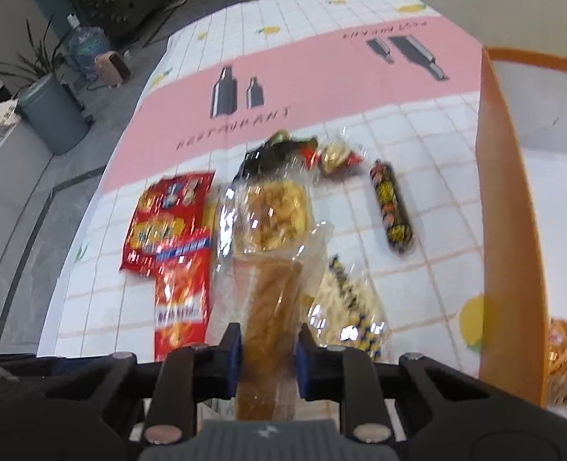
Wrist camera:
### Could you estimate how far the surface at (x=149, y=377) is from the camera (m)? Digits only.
0.082

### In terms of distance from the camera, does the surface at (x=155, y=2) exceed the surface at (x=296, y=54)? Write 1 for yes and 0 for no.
1

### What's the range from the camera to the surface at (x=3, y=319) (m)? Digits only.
0.963

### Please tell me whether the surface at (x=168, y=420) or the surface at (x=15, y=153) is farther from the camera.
surface at (x=15, y=153)

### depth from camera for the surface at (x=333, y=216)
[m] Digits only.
0.319

